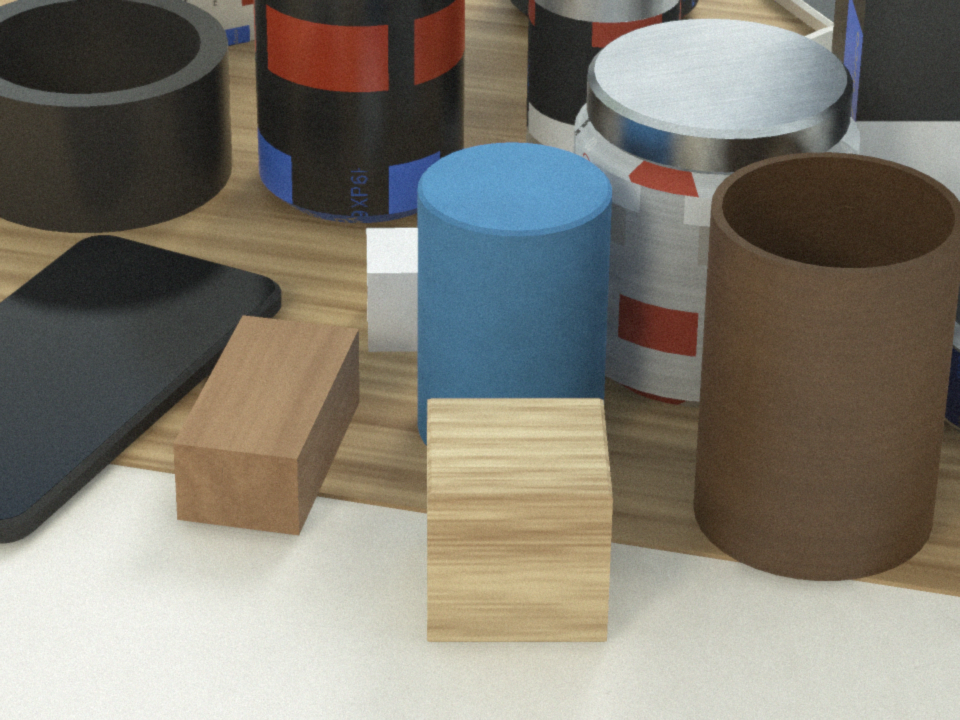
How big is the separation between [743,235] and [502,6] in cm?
34.4

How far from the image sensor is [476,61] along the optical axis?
111.6cm

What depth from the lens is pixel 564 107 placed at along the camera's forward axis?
3.319 ft

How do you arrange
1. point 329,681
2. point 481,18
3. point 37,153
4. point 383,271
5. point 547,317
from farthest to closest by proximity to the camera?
point 481,18 → point 37,153 → point 383,271 → point 547,317 → point 329,681

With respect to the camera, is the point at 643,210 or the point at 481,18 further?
the point at 481,18

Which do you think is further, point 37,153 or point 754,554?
point 37,153

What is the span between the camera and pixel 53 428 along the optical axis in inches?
34.61

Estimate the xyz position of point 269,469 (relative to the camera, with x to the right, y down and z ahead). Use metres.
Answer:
(-0.060, 0.031, 0.837)

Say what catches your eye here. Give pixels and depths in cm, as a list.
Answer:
- cube [518,520]: 78.5 cm

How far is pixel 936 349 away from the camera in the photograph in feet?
2.644

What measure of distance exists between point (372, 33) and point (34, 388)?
6.57 inches

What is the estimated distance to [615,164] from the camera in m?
0.876

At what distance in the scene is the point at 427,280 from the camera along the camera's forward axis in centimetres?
85.6

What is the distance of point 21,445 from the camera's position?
0.871 metres

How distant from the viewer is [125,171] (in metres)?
0.989

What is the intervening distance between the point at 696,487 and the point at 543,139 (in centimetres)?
21.0

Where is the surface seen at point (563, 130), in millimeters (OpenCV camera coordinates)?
(29, -79, 1016)

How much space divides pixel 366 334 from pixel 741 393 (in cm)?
17.2
